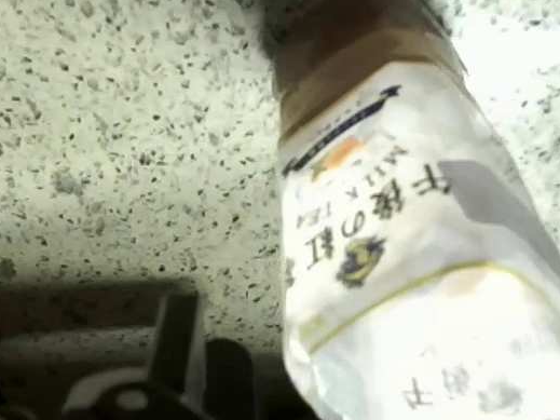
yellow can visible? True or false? False.
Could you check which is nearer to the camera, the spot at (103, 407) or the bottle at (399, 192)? The spot at (103, 407).
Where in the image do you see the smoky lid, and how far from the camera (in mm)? I can't see the smoky lid here.
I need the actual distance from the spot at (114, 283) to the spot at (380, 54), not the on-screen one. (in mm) 178 millimeters.
